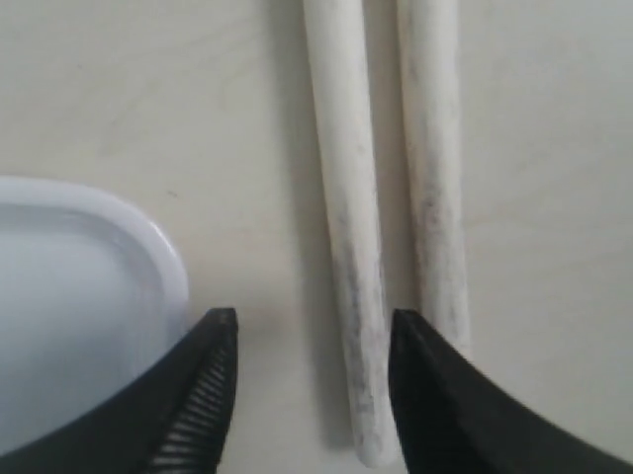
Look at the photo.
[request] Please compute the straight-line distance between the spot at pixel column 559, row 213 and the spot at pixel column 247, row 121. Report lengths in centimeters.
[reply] around 9.9cm
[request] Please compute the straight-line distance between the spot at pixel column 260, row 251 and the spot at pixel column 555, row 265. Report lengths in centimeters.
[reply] around 9.5cm
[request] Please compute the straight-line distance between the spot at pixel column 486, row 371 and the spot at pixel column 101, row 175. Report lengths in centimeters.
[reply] around 13.7cm
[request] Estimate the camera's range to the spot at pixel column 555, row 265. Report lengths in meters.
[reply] around 0.158m
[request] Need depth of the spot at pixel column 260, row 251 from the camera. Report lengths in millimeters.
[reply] around 144mm
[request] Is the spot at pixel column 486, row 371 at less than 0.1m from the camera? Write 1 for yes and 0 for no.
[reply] 0
